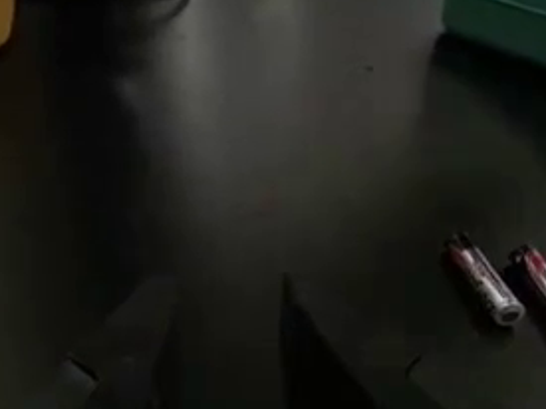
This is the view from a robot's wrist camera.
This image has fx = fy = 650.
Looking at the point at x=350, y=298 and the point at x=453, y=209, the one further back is the point at x=453, y=209.
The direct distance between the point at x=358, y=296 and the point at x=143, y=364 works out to 18 centimetres.
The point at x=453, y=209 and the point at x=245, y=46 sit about 21 centimetres from each other.
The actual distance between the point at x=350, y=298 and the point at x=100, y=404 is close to 18 centimetres.
